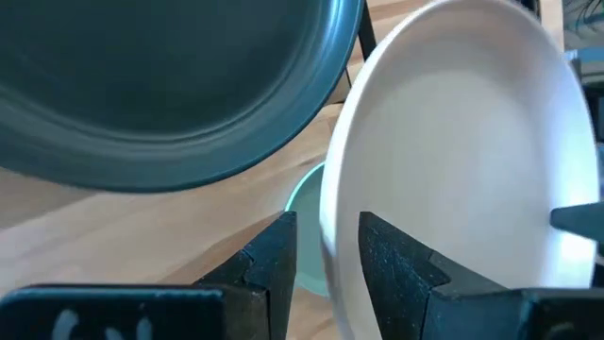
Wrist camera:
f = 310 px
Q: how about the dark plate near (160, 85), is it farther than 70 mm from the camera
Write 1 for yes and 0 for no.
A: 1
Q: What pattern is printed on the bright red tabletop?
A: The tabletop is not bright red; it is a light brown surface with the look of wood grain.
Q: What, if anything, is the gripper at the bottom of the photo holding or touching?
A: The gripper appears to be holding a white plate by its edge.
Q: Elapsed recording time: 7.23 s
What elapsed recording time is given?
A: The elapsed recording time given is 7.23 s.
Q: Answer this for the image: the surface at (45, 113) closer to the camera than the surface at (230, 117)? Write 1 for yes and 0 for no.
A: 1
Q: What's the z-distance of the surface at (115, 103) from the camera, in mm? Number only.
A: 129
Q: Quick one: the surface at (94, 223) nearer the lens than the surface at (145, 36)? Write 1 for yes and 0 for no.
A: 0
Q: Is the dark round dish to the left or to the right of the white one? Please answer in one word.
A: Left
